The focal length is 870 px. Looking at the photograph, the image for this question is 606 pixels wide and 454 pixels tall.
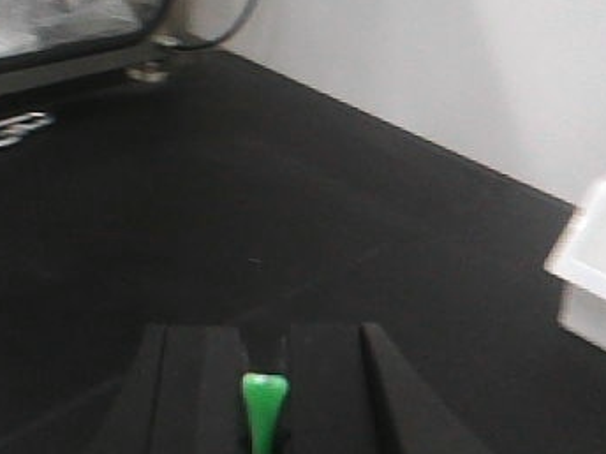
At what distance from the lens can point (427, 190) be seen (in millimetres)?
856

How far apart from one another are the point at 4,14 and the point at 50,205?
0.260 metres

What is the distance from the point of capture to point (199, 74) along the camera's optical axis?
1.051 meters

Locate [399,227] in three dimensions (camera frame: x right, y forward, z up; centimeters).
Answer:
(8.6, 78.6, 0.0)

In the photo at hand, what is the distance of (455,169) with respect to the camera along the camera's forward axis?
90.8cm

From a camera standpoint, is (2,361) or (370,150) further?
(370,150)

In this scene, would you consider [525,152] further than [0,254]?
Yes

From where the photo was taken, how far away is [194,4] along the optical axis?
115.6 cm

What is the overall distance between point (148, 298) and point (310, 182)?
0.829ft

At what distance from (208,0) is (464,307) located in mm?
627

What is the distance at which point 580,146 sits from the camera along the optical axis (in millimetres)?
857

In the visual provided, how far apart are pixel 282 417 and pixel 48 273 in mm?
584

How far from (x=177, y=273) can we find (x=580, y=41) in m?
0.443

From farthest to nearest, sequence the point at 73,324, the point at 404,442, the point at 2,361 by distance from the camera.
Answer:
the point at 73,324 → the point at 2,361 → the point at 404,442

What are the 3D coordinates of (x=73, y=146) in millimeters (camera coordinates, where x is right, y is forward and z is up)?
(-224, 835, 78)

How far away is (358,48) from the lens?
998mm

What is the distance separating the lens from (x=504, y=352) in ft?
2.121

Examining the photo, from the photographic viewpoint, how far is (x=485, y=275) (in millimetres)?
736

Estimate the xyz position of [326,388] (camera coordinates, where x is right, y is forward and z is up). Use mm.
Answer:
(3, 105, -19)

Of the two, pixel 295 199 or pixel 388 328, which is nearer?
pixel 388 328

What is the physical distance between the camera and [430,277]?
72.2 centimetres

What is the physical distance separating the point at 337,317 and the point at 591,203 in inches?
8.04

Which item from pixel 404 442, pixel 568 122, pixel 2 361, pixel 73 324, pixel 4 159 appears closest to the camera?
pixel 404 442
